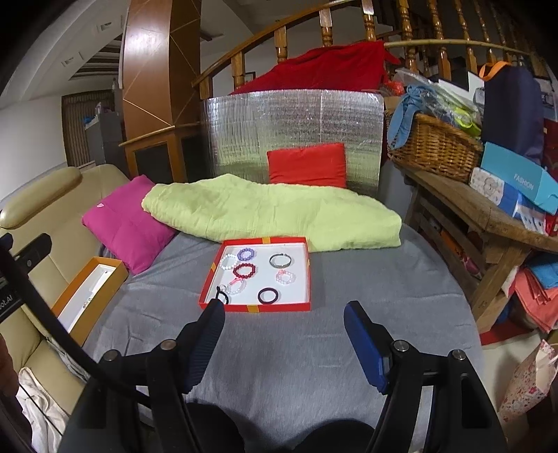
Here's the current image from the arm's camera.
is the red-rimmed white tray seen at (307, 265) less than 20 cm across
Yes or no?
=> no
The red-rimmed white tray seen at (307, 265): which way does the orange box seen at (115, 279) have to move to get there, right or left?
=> right
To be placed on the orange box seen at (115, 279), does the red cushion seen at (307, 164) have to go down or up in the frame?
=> down
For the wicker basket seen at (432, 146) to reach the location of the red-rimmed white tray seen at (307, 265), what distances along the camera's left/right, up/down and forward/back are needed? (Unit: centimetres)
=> 47.5 to the left, 40.8 down and 0.2 back
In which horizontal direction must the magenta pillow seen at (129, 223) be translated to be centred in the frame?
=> right
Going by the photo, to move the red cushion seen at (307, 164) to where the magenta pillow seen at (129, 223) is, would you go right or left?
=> left
